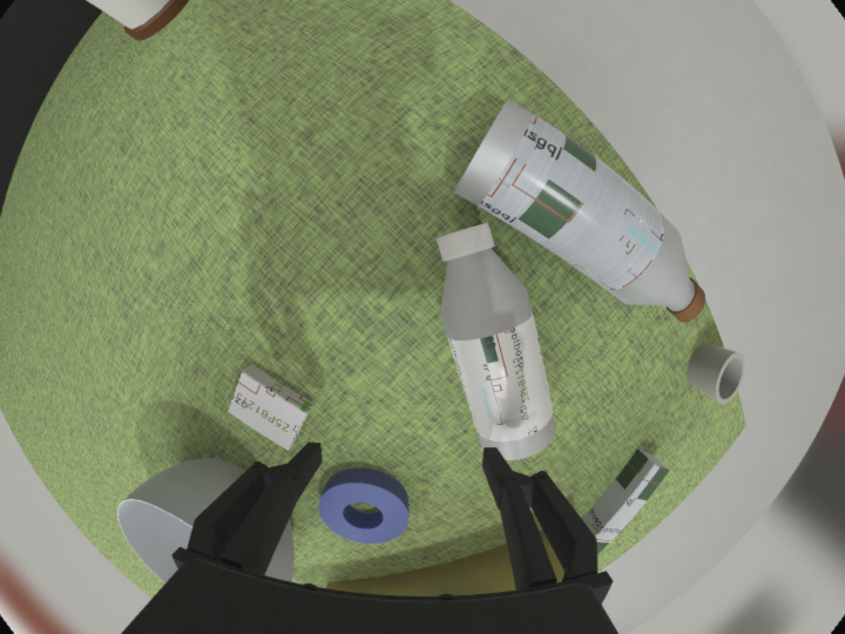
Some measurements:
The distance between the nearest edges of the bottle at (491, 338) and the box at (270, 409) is 0.104 meters.
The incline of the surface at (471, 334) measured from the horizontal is 34°.
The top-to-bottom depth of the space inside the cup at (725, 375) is 0.039 meters.
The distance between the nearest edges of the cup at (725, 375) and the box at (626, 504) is 0.074 meters.
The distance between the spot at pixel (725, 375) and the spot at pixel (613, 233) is 0.213 meters.
